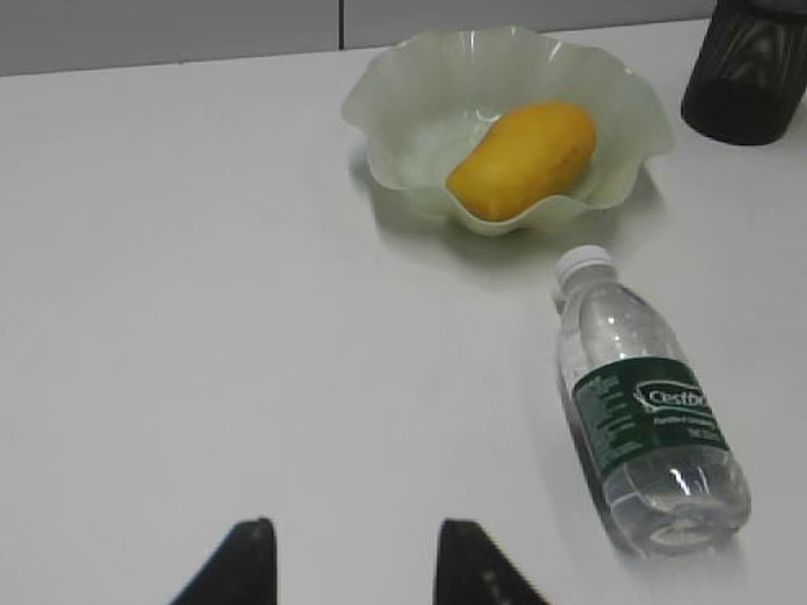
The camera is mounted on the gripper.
Q: Which side of the bottle at (x=675, y=491) needs a block so the mango can't slide sideways into it, right or left, from the camera's view?
Options: left | right
A: left
Q: Looking from the camera, where would a wedge on the bottle at (x=675, y=491) stop it from drifting sideways into the mango, left or right?
Options: left | right
A: left
Q: Would the mango have a bigger row number than the bottle at (x=675, y=491) in an image array where row 0 is the top?
Options: yes | no
A: no
